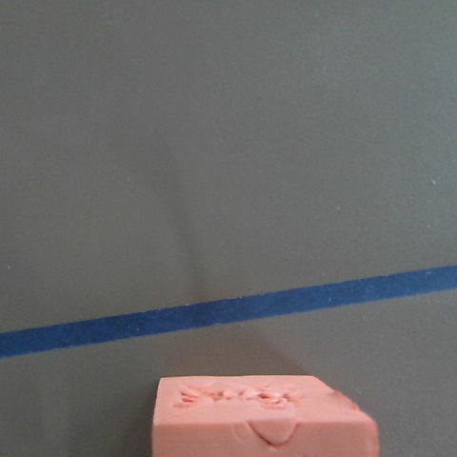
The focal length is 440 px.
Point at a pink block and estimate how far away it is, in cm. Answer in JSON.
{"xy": [208, 416], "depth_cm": 12.6}
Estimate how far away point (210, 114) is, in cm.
18.9
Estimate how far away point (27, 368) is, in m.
0.174
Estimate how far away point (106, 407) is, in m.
0.173
